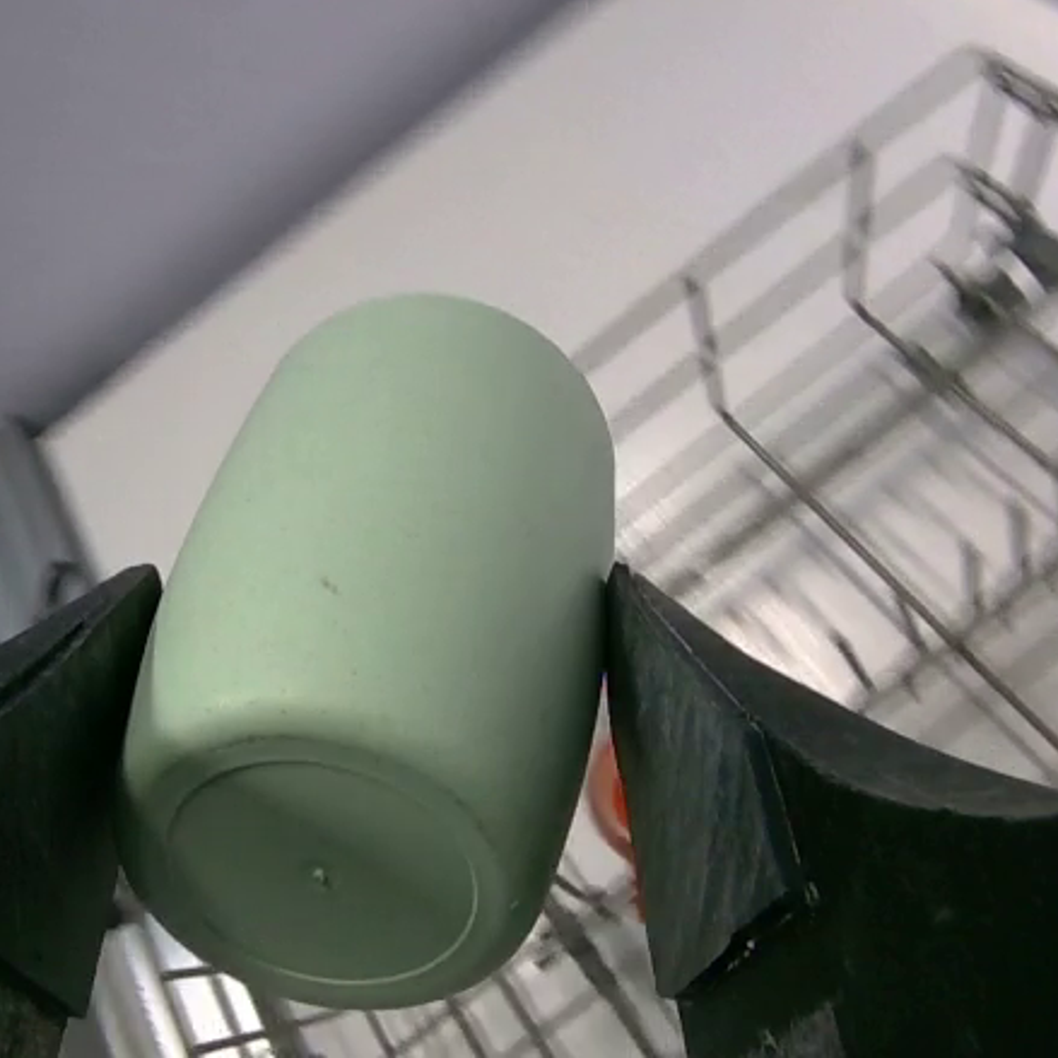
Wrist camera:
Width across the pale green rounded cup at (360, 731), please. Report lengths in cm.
5.7 centimeters
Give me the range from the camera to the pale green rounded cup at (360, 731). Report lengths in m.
0.097 meters
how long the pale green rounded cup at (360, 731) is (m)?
0.109 meters
